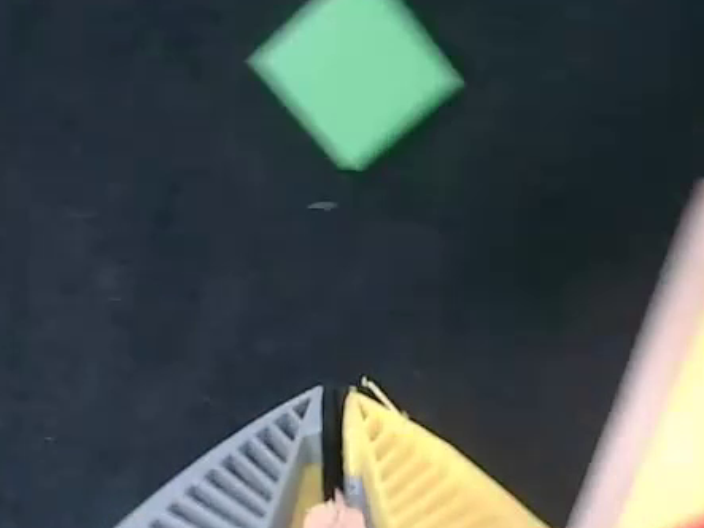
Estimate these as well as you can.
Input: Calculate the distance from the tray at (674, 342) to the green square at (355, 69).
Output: ~0.111 m
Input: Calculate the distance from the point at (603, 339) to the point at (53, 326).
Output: ~0.147 m
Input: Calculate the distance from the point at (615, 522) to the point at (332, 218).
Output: ~0.119 m
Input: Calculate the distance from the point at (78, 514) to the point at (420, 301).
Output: ~0.114 m
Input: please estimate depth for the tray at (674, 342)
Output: ~0.192 m
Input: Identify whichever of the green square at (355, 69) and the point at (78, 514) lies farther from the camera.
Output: the point at (78, 514)
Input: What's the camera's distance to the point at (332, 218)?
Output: ~0.189 m
